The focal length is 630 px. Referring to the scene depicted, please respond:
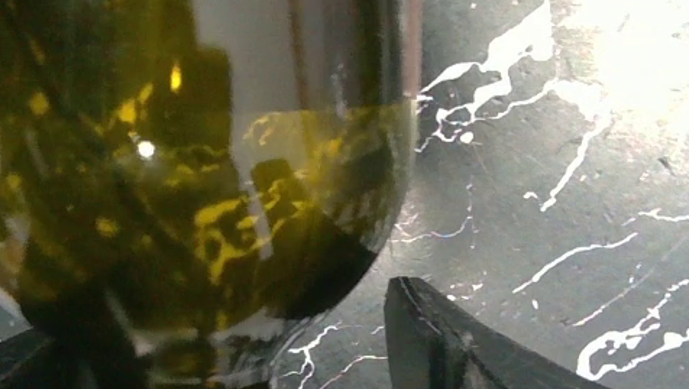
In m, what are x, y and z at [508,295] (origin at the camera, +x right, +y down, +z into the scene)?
(0.071, 0.044, 0.278)

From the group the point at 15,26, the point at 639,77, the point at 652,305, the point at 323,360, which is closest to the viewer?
the point at 15,26

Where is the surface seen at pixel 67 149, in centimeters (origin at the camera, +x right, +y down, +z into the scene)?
(-3.2, -0.5, 7.0)

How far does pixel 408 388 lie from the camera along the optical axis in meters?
0.129

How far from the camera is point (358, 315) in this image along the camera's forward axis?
0.964 feet

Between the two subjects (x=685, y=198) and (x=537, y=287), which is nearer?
(x=685, y=198)

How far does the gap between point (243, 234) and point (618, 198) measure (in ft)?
0.716

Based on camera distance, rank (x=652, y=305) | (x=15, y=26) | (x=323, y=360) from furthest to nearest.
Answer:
(x=323, y=360) > (x=652, y=305) > (x=15, y=26)

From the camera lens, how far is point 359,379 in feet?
1.000

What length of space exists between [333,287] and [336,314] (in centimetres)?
21.0

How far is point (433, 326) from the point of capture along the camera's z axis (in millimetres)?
108

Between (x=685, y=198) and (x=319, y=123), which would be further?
(x=685, y=198)

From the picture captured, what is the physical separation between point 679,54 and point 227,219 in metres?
0.219

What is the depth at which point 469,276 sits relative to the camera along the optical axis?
0.915 ft

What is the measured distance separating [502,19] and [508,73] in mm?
20

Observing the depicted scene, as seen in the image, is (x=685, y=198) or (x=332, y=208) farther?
(x=685, y=198)

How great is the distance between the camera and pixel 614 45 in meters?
0.241

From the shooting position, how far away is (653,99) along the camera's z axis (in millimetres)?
244

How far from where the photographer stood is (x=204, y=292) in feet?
0.255

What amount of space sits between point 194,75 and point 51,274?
0.103ft

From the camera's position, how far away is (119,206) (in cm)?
7.2

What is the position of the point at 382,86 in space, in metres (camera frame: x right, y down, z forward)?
(0.005, -0.014, 0.085)
